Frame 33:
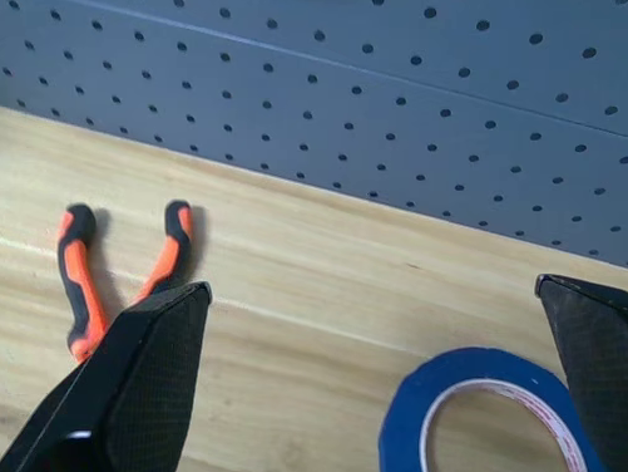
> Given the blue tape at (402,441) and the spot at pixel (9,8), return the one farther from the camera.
The spot at pixel (9,8) is farther.
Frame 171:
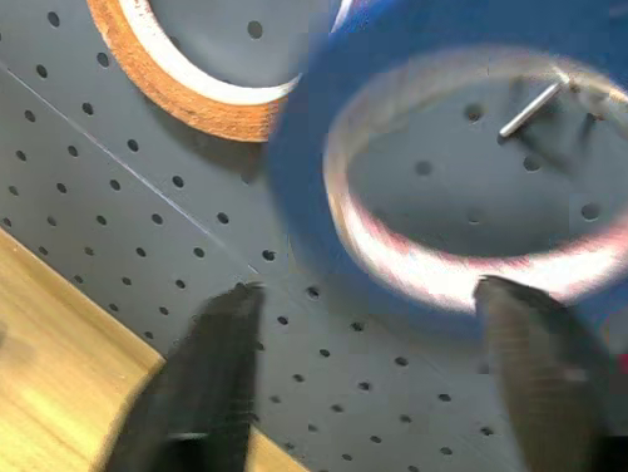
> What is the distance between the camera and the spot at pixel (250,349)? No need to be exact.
Close to 3 inches.
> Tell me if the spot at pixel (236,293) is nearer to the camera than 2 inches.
No
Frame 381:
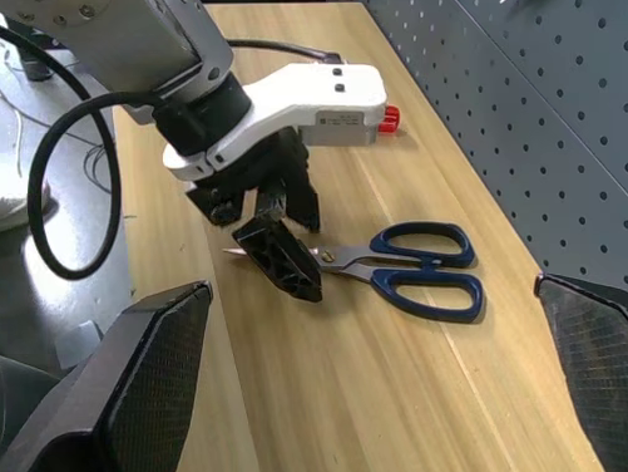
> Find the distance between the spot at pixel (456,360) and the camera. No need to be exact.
It's about 12 inches away.
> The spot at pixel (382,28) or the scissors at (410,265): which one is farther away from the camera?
The spot at pixel (382,28) is deeper.
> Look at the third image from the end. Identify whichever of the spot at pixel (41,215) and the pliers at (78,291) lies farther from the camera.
The spot at pixel (41,215) is further.
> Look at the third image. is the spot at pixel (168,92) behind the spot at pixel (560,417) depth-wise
No
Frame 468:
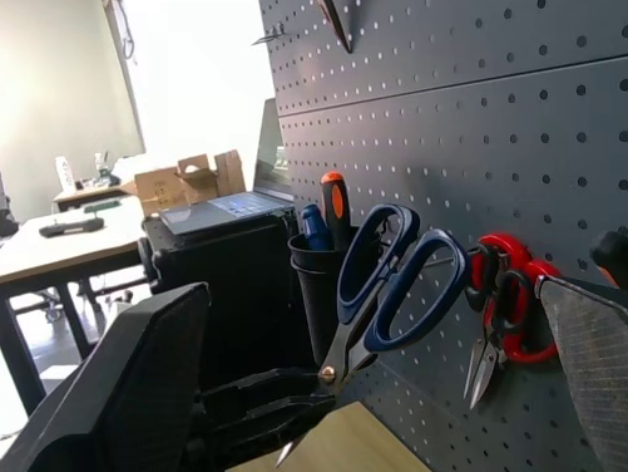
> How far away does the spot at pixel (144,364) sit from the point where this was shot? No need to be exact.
Its depth is about 3 inches.
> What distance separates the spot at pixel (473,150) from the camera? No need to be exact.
Its depth is about 13 inches.
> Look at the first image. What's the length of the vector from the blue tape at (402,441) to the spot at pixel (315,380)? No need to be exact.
About 2 inches, straight-line.
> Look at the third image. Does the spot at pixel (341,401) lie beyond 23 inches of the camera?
No
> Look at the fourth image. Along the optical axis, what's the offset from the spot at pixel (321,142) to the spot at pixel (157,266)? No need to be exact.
That's about 11 inches.
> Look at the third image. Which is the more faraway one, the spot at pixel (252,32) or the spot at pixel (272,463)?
The spot at pixel (252,32) is farther.
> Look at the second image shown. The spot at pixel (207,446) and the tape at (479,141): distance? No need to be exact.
Looks like 5 inches.
